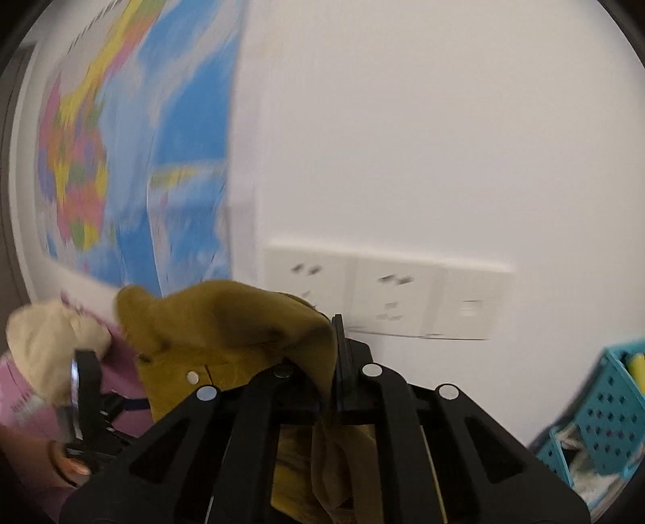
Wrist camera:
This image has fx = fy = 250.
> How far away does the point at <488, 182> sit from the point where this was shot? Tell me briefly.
The point at <488, 182> sits 19.8 cm from the camera.
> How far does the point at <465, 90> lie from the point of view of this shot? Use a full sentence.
The camera sees the point at <465, 90> at a depth of 17.1 cm.
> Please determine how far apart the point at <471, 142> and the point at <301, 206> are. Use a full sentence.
Measured in 3D, the distance from the point at <471, 142> to the point at <301, 206> is 18.4 cm.
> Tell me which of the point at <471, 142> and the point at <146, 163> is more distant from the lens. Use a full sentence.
Looking at the point at <471, 142> and the point at <146, 163>, the one further back is the point at <146, 163>.
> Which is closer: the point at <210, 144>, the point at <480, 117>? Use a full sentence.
Depth-wise, of the point at <210, 144> and the point at <480, 117>, the nearer is the point at <480, 117>.
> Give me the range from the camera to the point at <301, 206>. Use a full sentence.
The estimated depth of the point at <301, 206> from the camera is 24.4 cm.
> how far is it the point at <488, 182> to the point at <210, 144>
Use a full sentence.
The 3D distance between the point at <488, 182> and the point at <210, 144> comes to 29.6 cm.
